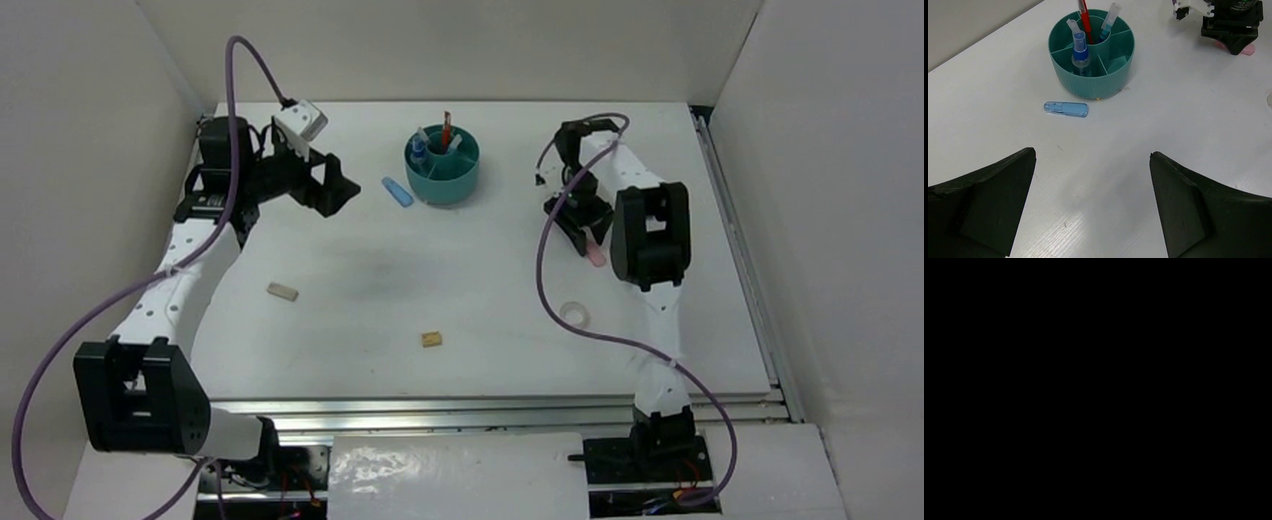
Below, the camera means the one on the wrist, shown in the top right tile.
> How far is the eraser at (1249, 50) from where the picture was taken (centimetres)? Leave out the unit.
47.3
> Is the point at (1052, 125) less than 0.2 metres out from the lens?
no
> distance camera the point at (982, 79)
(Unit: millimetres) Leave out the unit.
440
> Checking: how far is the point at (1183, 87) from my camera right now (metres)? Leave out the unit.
0.442
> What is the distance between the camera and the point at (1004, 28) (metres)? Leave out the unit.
0.485
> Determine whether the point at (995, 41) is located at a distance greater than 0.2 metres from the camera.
yes
